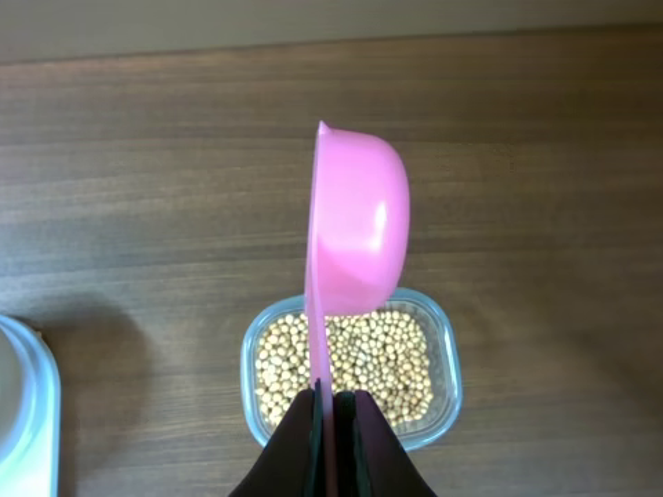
far object the point at (x=642, y=216) vs the point at (x=649, y=463): The point at (x=642, y=216).
distance from camera to the point at (x=549, y=141): 47.0 cm.
nearest to cam (the point at (x=341, y=472)|the point at (x=245, y=355)): The point at (x=341, y=472).
